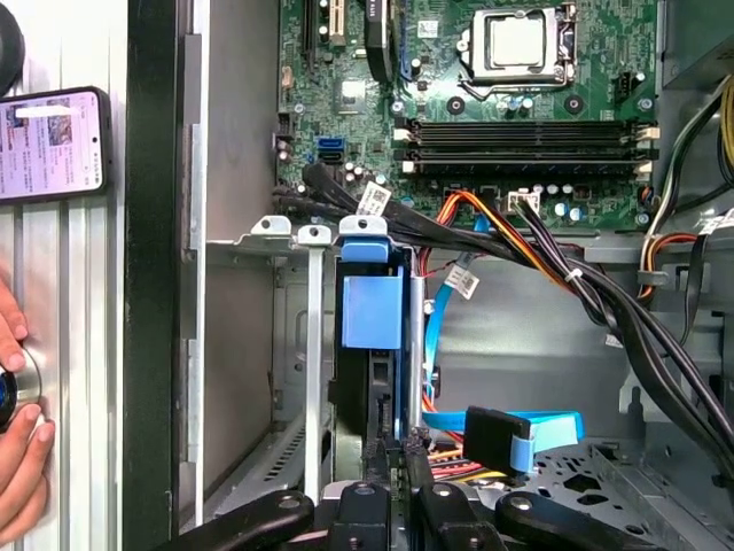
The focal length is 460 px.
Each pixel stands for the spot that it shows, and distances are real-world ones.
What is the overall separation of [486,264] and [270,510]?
9.79 inches

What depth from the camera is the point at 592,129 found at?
0.283 m

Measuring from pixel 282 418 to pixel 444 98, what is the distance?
249 millimetres

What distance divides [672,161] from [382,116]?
185mm

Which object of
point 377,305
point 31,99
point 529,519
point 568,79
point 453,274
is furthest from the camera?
point 31,99

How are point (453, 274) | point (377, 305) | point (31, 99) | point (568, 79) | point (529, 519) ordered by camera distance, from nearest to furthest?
point (529, 519) < point (377, 305) < point (453, 274) < point (568, 79) < point (31, 99)

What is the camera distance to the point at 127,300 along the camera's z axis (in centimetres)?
15.8

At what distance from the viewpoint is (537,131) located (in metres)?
0.287

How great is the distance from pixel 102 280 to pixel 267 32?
220 mm

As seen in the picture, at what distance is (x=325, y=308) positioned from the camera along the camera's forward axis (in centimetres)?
18.2

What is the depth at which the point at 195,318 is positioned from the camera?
162 mm

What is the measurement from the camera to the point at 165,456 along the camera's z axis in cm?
15.8

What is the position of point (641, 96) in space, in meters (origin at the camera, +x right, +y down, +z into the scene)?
(0.176, -0.118, 0.286)

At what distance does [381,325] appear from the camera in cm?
16.6

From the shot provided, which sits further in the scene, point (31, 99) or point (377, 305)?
point (31, 99)

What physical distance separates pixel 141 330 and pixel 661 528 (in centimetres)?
24.3

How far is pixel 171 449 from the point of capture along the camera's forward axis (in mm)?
158

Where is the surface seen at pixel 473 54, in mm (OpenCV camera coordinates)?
(70, -148, 294)

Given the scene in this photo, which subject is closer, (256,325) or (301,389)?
(256,325)

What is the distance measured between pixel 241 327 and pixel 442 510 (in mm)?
185

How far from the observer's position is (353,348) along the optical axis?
17.0 centimetres

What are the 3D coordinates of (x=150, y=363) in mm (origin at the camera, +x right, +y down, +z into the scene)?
(-75, 28, 158)

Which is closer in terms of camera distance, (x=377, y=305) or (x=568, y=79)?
(x=377, y=305)
